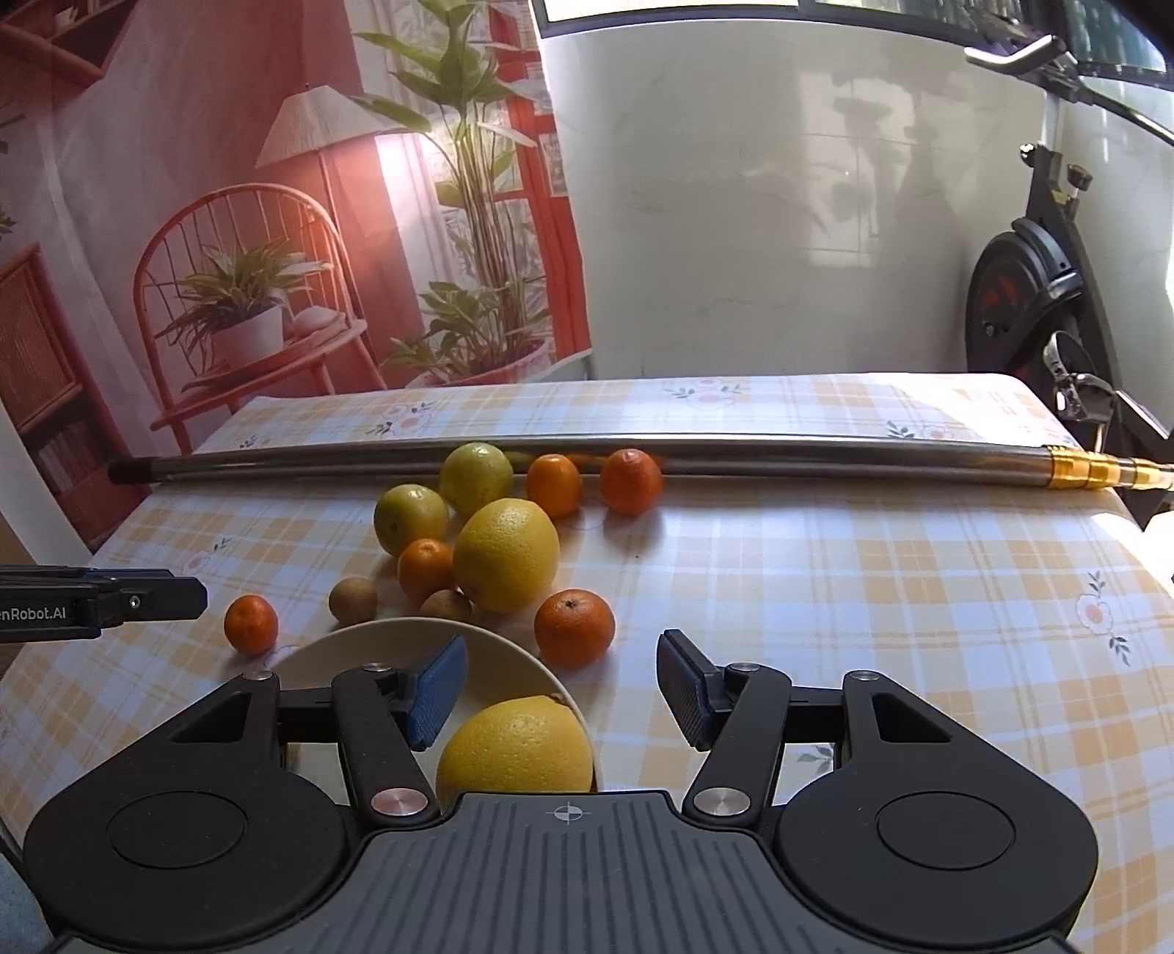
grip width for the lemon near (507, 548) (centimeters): 5.4
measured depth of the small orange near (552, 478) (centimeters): 33.6
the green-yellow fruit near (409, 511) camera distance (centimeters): 31.9
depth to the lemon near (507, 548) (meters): 0.270
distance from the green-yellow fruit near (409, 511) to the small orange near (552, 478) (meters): 0.088
